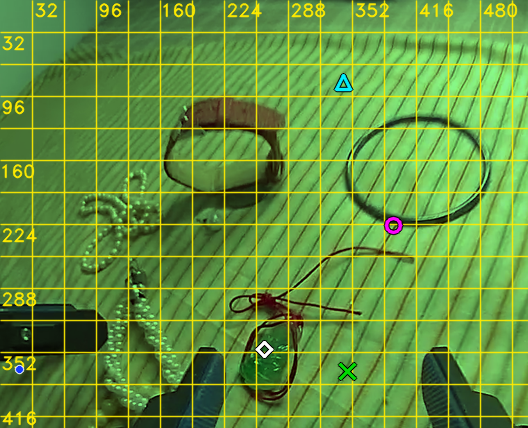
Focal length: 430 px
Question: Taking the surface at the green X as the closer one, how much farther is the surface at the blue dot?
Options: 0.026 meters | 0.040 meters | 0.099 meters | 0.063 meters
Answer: 0.063 meters

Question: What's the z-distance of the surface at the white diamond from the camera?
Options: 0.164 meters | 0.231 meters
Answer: 0.164 meters

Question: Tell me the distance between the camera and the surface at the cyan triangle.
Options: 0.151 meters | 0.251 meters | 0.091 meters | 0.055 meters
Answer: 0.251 meters

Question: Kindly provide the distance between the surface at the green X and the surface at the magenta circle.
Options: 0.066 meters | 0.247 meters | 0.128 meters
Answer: 0.066 meters

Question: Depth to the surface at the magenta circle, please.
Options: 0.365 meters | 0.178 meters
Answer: 0.178 meters

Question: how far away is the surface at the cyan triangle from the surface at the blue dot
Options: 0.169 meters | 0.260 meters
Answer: 0.260 meters

